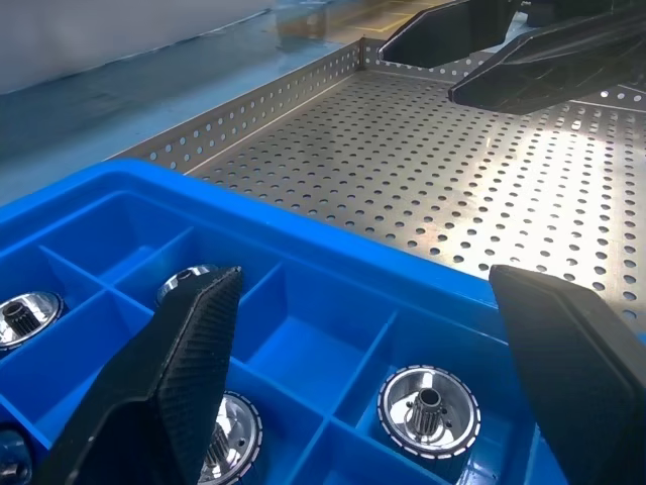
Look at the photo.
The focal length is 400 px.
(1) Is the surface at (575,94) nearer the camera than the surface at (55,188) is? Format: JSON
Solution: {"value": true}
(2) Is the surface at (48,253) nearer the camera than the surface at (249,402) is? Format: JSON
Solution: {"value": false}
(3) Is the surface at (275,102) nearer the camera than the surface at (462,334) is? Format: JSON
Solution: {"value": false}
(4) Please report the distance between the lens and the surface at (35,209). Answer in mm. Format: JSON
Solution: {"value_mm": 200}
